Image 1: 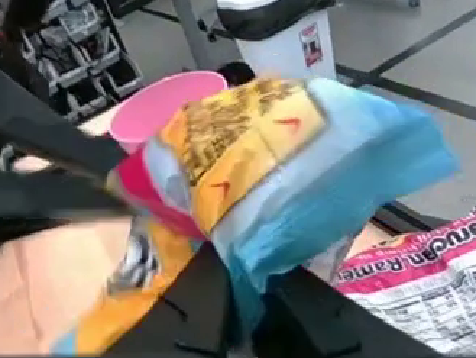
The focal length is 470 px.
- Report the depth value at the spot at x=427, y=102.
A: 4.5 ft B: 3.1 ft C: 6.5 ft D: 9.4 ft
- C
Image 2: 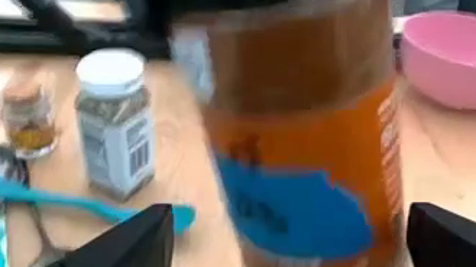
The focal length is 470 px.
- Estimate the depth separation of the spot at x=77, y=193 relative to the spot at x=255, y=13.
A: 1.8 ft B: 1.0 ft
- B
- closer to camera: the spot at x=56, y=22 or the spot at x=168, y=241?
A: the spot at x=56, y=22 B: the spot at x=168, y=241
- B
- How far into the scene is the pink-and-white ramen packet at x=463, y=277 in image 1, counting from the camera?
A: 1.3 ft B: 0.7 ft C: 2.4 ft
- B
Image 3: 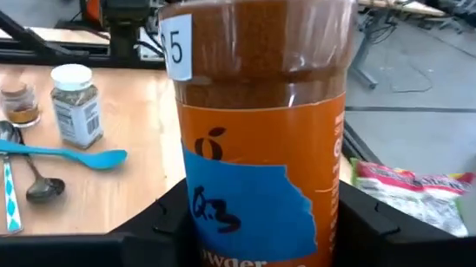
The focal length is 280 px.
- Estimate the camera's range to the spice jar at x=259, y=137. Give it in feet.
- 0.2 ft.
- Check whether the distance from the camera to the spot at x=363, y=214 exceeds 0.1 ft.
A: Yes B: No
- A
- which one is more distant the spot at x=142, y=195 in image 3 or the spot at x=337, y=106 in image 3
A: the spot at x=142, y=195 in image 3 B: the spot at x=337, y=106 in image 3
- A
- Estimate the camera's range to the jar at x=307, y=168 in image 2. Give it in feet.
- 0.3 ft.
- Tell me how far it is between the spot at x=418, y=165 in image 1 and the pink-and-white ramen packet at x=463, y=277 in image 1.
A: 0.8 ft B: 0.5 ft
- B
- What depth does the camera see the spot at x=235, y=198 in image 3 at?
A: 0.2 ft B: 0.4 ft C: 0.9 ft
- A
